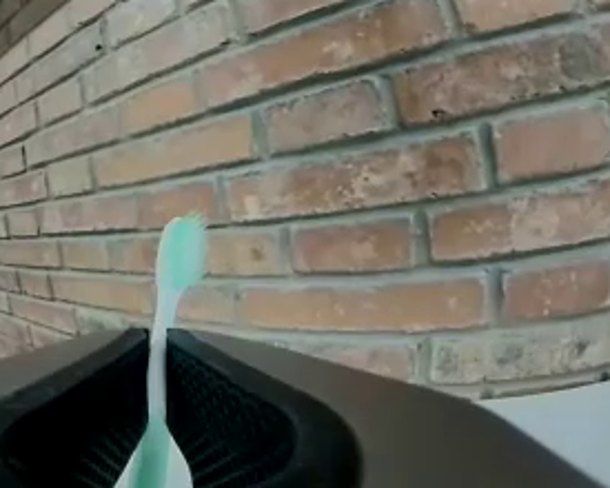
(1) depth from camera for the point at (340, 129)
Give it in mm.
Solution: Around 289 millimetres.
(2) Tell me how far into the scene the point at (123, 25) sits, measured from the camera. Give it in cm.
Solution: 29.6 centimetres from the camera.
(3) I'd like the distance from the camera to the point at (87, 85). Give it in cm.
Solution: That's 33.1 centimetres.
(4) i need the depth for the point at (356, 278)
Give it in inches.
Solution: 12.8 inches, roughly.
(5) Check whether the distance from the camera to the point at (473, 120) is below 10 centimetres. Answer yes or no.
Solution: No.
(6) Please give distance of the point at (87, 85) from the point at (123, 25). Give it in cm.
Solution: Straight line: 9.6 centimetres.
